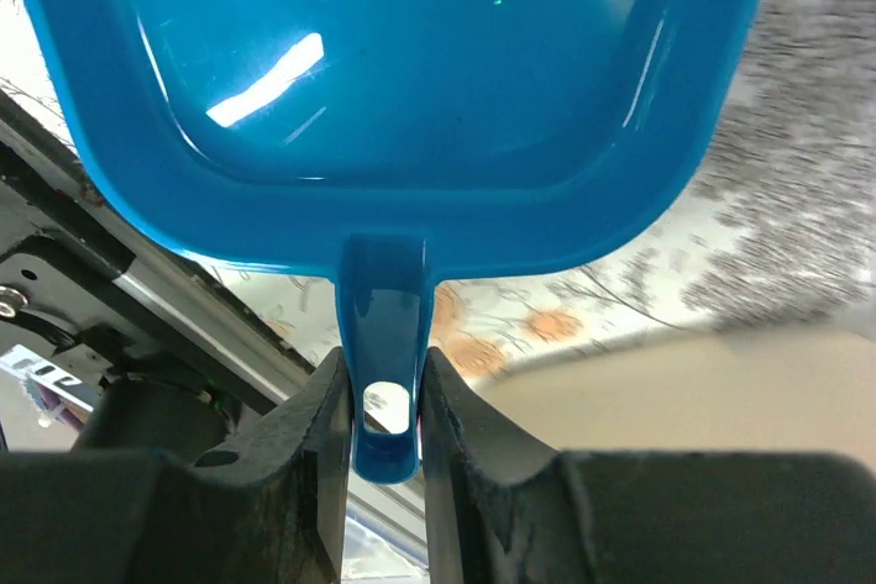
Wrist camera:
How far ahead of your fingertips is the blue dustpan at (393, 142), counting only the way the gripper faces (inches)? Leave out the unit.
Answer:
1.9
